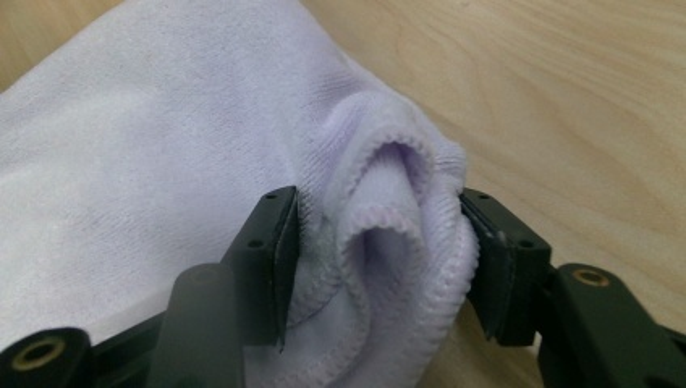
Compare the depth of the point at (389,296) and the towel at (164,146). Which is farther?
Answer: The towel at (164,146) is deeper.
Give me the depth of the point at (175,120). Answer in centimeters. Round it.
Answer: Somewhere near 15 cm.
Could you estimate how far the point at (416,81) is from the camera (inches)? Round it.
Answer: Maybe 6 in.
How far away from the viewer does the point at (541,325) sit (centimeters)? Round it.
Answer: 7 cm.
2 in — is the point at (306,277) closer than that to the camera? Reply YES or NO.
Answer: NO
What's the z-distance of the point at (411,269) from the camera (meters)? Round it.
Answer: Roughly 0.08 m.
